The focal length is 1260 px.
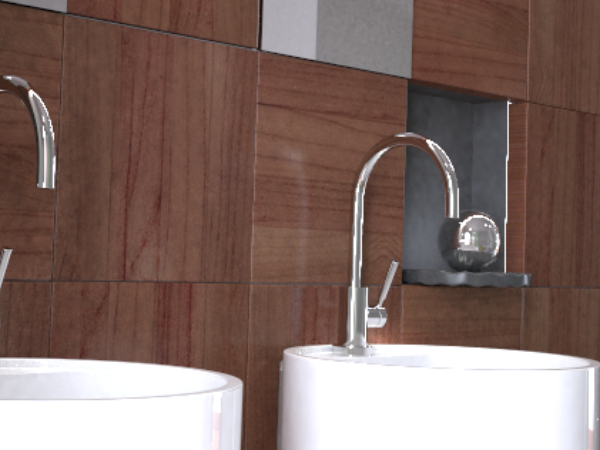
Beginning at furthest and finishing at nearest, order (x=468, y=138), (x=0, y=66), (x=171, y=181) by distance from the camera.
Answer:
(x=468, y=138) > (x=171, y=181) > (x=0, y=66)

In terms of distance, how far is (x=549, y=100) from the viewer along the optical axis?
221 centimetres

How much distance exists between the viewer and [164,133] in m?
1.61

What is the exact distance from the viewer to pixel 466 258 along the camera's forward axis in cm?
199

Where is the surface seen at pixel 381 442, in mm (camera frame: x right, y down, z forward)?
(95, 253, 1483)

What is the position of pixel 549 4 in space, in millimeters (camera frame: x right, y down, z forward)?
(439, -388, 2213)

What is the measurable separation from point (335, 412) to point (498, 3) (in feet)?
2.91

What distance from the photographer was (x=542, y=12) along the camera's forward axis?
2199 millimetres

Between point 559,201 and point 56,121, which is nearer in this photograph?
point 56,121

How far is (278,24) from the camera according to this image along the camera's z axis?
174 cm

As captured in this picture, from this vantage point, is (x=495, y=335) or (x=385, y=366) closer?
(x=385, y=366)

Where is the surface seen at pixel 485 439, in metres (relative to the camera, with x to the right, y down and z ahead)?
(0.21, 0.25, 1.47)

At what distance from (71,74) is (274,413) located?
0.55m

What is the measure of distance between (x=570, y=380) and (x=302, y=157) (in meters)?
0.50

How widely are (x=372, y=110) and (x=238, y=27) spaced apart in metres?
0.29

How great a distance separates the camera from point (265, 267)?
5.68 feet

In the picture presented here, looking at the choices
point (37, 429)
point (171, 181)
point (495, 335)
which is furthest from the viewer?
point (495, 335)

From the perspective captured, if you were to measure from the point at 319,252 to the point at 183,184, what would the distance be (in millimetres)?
269

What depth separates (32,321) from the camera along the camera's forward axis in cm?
147

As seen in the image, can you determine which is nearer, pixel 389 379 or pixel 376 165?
pixel 389 379

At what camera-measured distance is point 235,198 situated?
66.6 inches

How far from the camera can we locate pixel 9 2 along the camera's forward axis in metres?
1.44

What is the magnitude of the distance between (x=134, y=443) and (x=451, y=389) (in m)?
0.51
